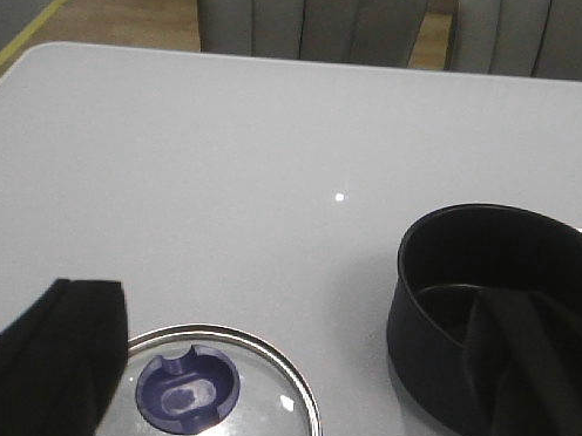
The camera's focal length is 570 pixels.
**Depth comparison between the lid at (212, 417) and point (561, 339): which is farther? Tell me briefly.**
The lid at (212, 417) lies farther out.

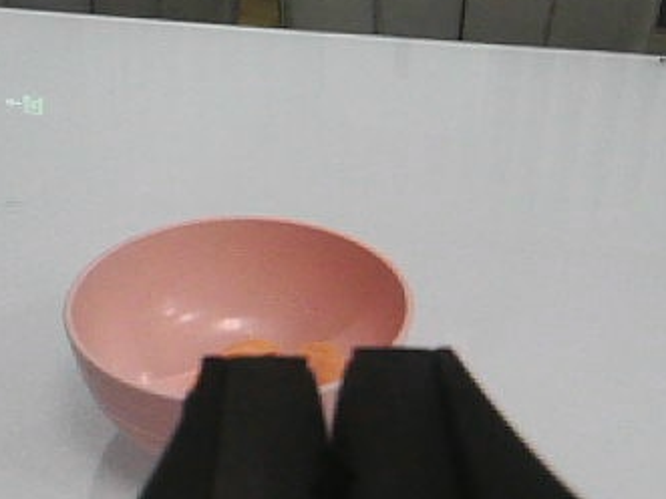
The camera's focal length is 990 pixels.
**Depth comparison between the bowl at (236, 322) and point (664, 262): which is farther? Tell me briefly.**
Point (664, 262) lies farther out.

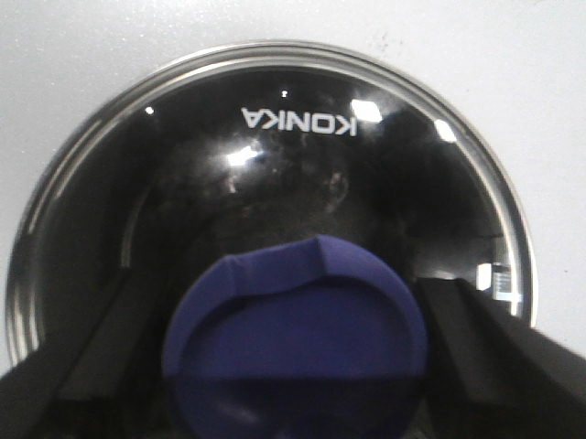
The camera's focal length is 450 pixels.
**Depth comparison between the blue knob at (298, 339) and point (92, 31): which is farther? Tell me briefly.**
Point (92, 31) lies farther out.

